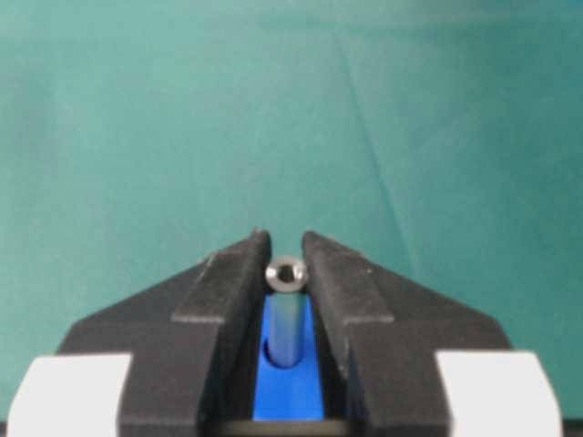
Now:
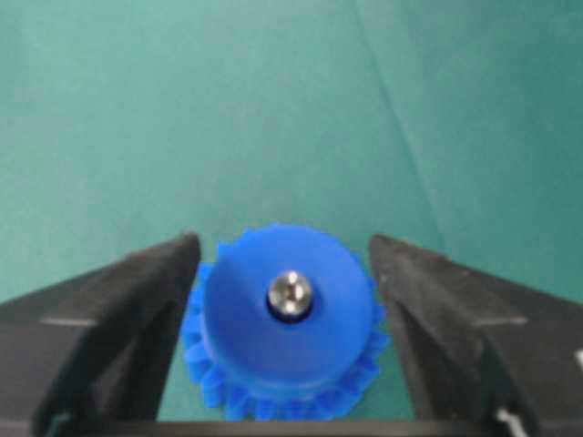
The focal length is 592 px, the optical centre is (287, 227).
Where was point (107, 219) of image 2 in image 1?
[123, 264]
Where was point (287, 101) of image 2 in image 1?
[288, 166]
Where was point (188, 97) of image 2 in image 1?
[200, 159]
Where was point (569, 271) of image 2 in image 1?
[530, 331]
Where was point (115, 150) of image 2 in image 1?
[134, 203]
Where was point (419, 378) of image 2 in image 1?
on the gripper
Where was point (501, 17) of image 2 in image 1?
[480, 101]
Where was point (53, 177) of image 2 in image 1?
[78, 225]
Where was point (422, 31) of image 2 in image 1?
[410, 109]
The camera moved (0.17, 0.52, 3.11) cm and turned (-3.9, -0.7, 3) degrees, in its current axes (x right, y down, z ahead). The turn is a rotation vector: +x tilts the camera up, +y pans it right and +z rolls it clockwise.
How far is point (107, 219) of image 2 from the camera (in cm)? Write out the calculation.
Match in image 1: (123, 264)
Lens distortion: small
Corrected for the turn = (123, 264) rotated by (3.9, 0.7, -3) degrees = (132, 232)
Parallax in x = 132 - 107 = 25 px
Pixels from centre = 132 - 287 = -155 px
Depth = (focal length * move right - pixels from centre * move ahead) / parallax = (592 * 0.17 - (-155) * 3.11) / 25 = (100.64 - (-482.05)) / 25 = 582.69 / 25 = 23.3 cm
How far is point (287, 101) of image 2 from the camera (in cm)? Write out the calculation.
Match in image 1: (288, 166)
Lens distortion: small
Corrected for the turn = (288, 166) rotated by (3.9, 0.7, -3) degrees = (291, 125)
Parallax in y = 125 - 101 = 24 px
Pixels from centre = 125 - 227 = -102 px
Depth = (focal length * move down - pixels from centre * move ahead) / parallax = (592 * 0.52 - (-102) * 3.11) / 24 = (307.84 - (-317.22)) / 24 = 625.06 / 24 = 26.0 cm
